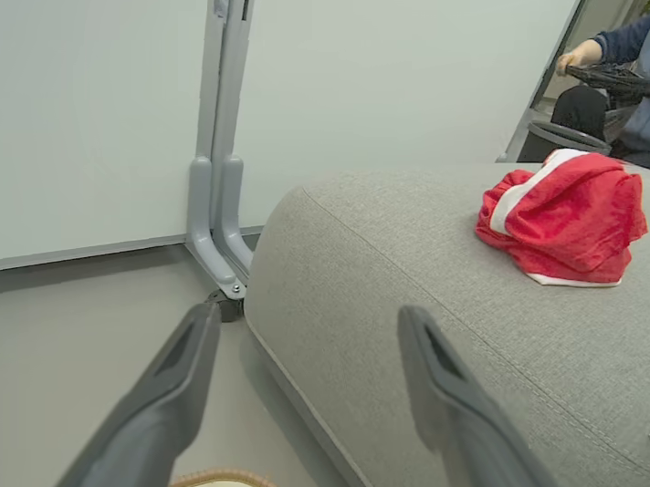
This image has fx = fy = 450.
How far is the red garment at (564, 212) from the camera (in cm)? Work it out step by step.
Physical size ≈ 13.8 cm
Edges: (531, 277), (596, 153)
Apparent size = √((596 - 531)² + (277 - 153)²) = 140 px
Depth = focal length · physical size / apparent size = 450 · 13.8 / 140 = 44.4 cm
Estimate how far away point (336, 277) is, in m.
0.485
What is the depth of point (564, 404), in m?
0.334
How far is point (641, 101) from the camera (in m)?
1.523
